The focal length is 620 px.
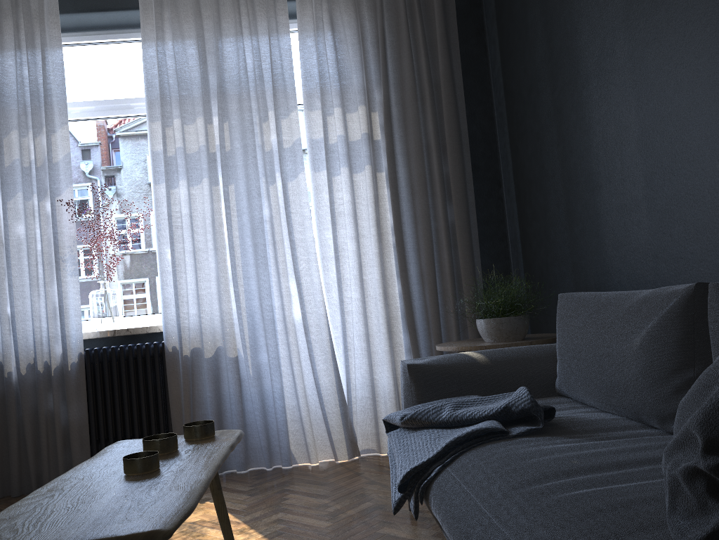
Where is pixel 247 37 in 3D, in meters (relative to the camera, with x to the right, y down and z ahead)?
(-0.64, -1.39, 3.58)

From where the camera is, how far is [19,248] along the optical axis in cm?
340

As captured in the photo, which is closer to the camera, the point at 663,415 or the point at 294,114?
the point at 663,415

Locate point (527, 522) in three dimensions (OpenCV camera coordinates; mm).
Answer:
(311, 449, 1153)

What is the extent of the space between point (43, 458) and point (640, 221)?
123 inches

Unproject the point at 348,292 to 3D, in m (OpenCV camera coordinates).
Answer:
(-0.06, 0.07, 3.49)

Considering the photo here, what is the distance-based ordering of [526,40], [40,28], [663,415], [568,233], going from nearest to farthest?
[663,415] → [568,233] → [526,40] → [40,28]

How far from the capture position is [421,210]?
355 cm

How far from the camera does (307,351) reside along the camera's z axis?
3479 millimetres

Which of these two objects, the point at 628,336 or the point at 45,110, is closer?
the point at 628,336

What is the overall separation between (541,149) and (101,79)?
2706 mm

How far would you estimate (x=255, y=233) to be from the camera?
347 centimetres

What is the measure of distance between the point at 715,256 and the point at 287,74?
251 centimetres

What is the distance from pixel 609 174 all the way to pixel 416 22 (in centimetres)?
171

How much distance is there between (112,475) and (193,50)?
9.77 ft

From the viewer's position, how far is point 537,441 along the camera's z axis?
63.9 inches

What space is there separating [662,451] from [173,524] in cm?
110

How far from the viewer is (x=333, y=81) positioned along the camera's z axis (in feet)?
11.8

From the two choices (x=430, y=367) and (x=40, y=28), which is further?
(x=40, y=28)

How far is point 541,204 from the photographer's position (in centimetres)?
323

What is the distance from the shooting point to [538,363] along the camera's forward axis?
2.37 metres

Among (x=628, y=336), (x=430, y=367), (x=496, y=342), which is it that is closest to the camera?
(x=628, y=336)

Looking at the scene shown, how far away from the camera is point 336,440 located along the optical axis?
340 cm
